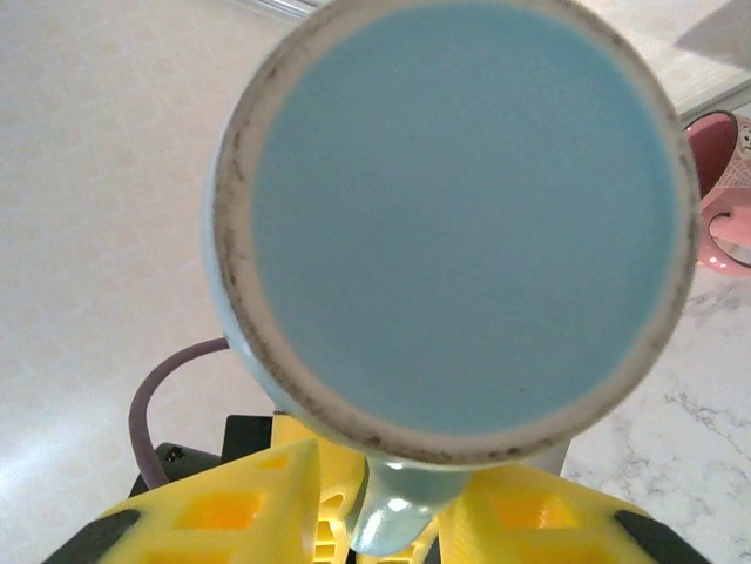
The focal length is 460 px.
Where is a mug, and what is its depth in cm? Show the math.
Position in the image: (450, 259)
Edge pixels: (242, 357), (658, 83)
Size in the image = √((658 − 242)² + (357 − 83)²) = 498 px
True size ≈ 5.5 cm
Distance = focal length × true size ÷ size in the image = 460 × 5.5 ÷ 498 = 5.1 cm
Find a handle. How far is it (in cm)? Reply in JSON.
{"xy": [400, 499], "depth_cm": 7.4}
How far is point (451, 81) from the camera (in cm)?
5.0
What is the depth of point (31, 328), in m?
0.577
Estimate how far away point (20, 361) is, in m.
0.576
